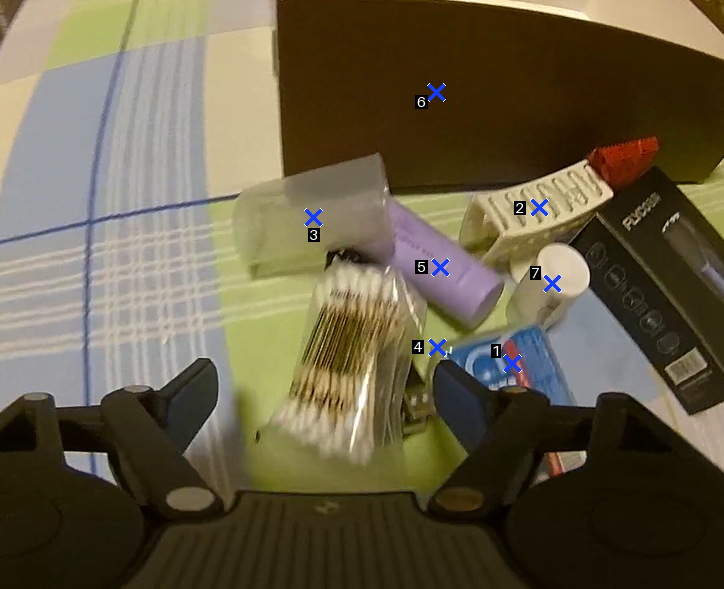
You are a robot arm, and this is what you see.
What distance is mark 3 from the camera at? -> 7.5 inches
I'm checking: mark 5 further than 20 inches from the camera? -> No
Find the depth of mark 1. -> 6.7 inches
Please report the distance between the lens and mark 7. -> 6.9 inches
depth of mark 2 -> 7.8 inches
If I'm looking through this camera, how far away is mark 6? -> 7.1 inches
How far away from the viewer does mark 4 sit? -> 7.2 inches
